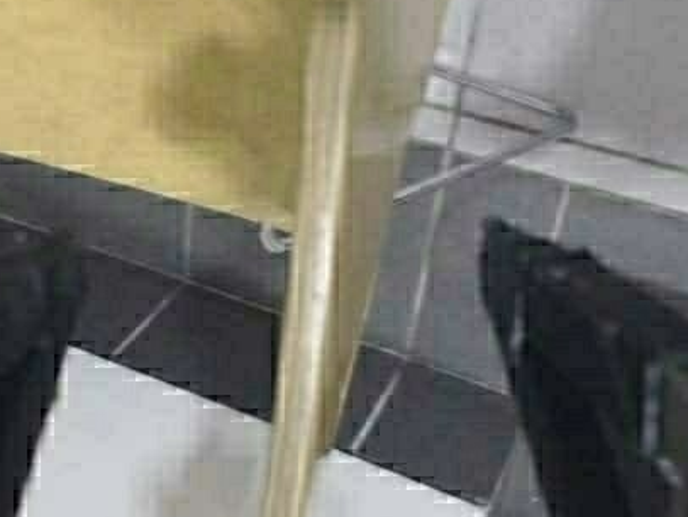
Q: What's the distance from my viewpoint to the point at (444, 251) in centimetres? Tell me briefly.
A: Relative to the camera, the point at (444, 251) sits at a depth of 110.3 cm.
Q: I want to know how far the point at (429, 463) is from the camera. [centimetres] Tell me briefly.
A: Measured from the camera, the point at (429, 463) is 125.2 cm away.
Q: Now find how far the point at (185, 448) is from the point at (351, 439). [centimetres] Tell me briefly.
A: Taking depth into account, the point at (351, 439) and the point at (185, 448) are 23.3 cm apart.
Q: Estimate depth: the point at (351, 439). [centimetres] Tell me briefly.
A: The distance between the lens and the point at (351, 439) is 127.0 cm.
